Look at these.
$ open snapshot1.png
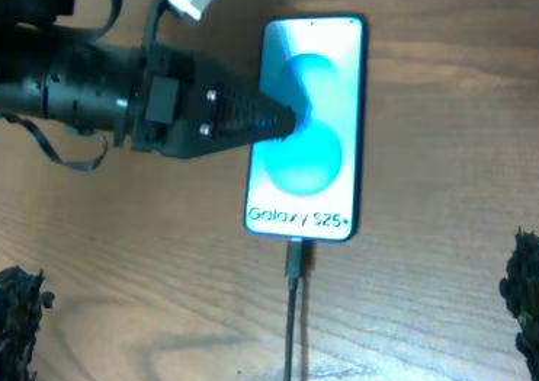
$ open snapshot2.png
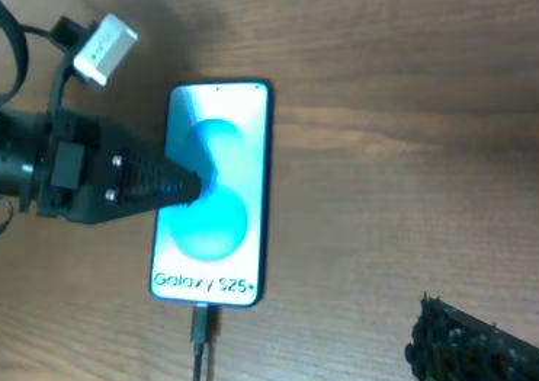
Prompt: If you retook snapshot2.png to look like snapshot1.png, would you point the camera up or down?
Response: down

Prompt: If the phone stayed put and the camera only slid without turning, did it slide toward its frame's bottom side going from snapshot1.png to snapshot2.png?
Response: no

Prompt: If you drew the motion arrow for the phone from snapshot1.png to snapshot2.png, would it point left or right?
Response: left

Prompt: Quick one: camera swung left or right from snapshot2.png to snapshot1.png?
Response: left

